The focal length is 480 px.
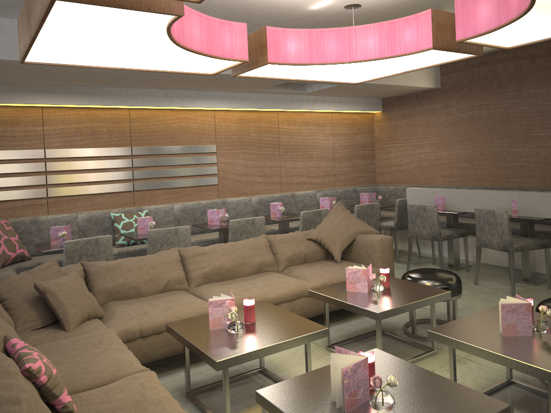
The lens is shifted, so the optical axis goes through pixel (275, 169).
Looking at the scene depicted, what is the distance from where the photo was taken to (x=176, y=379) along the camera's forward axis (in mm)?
2907

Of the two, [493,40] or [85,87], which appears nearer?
[493,40]

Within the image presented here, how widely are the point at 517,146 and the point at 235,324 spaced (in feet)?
14.8

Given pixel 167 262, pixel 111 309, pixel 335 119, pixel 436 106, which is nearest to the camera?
pixel 111 309

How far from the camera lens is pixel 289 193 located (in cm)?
645

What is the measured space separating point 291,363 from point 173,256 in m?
1.15

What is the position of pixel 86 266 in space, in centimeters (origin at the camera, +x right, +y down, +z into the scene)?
(-130, 67, 327)

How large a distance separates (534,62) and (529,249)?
2.32 metres

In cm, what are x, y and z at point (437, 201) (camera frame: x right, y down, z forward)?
(184, 37, 539)

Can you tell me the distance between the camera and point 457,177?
6.33 metres

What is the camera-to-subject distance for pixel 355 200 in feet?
23.3

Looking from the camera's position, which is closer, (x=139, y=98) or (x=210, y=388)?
(x=210, y=388)

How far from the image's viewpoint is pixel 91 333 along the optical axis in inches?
104

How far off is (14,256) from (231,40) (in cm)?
309

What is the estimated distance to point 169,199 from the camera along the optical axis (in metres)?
5.70

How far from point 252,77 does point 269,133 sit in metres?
3.16

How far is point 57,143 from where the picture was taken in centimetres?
503

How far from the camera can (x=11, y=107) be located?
4800 mm

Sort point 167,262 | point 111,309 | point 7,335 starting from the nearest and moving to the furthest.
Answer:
point 7,335 → point 111,309 → point 167,262

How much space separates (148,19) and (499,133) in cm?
505

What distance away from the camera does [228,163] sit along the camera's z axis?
20.1 feet

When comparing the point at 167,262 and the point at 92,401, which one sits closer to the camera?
the point at 92,401

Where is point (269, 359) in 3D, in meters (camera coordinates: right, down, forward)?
(-0.04, 1.25, 3.13)
